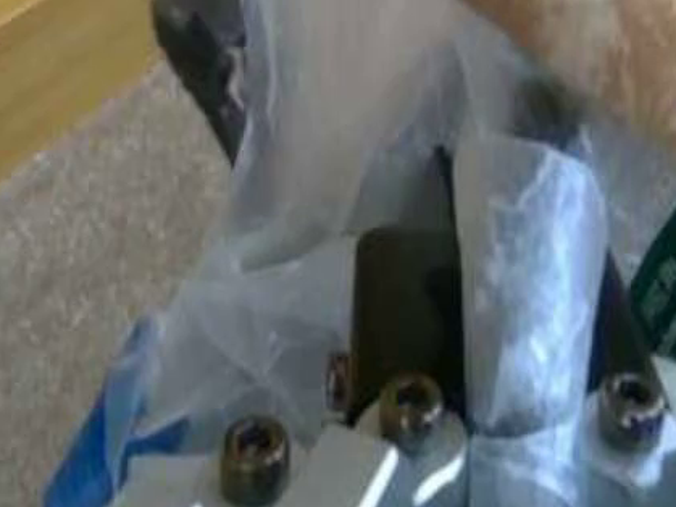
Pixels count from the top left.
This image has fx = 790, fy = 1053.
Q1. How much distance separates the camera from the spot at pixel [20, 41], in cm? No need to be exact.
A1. I'd estimate 40 cm.

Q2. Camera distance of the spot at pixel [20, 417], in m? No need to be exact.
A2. It's 0.40 m away.

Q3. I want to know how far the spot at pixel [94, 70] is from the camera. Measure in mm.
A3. Roughly 464 mm.

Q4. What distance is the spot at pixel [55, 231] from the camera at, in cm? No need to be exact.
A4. Depth: 45 cm.

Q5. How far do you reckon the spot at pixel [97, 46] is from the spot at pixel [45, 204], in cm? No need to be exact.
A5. 7 cm

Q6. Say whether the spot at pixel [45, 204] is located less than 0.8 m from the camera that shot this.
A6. Yes

